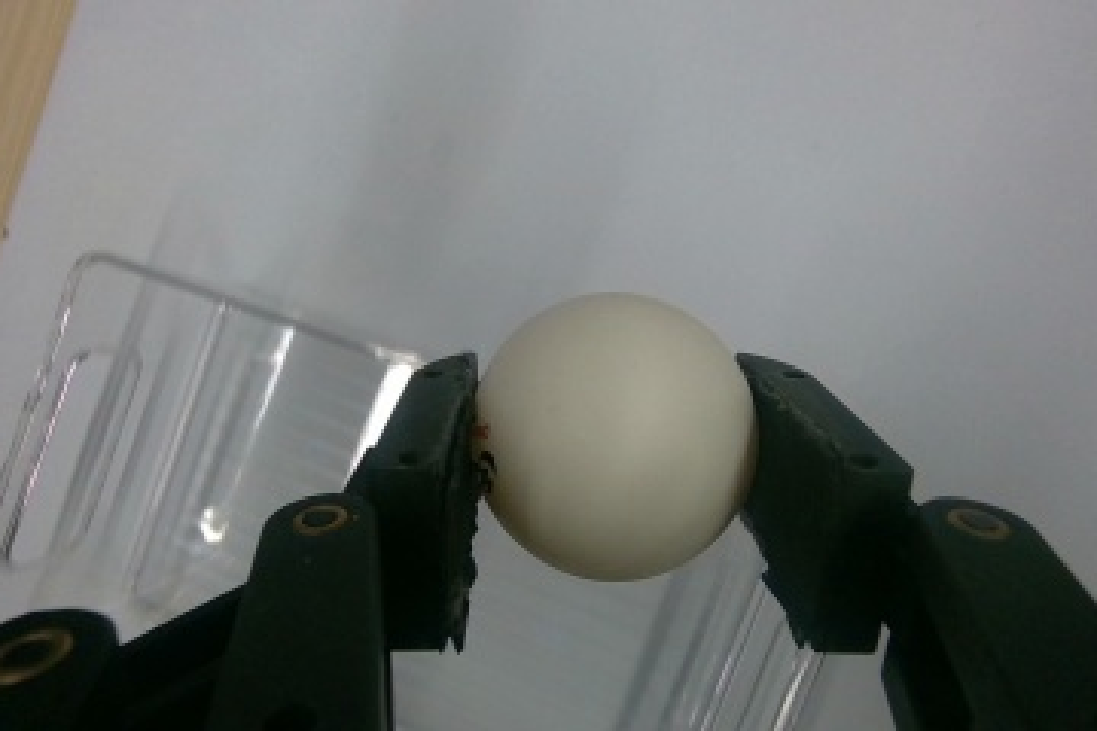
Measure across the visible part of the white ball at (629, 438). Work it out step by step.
Actual size ≈ 3.3 cm
Edges: (476, 438), (754, 438)
Size in the image = 754 − 476 = 278 px
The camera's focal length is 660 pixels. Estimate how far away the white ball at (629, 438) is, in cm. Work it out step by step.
Distance from the camera = focal length × actual size / size in the image = 660 × 3.3 / 278 = 7.8 cm
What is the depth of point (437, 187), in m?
0.280
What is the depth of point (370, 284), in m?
0.285
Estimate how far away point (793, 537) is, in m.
0.070
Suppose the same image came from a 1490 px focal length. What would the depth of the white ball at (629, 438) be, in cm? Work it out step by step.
Distance from the camera = focal length × actual size / size in the image = 1490 × 3.3 / 278 = 17.7 cm
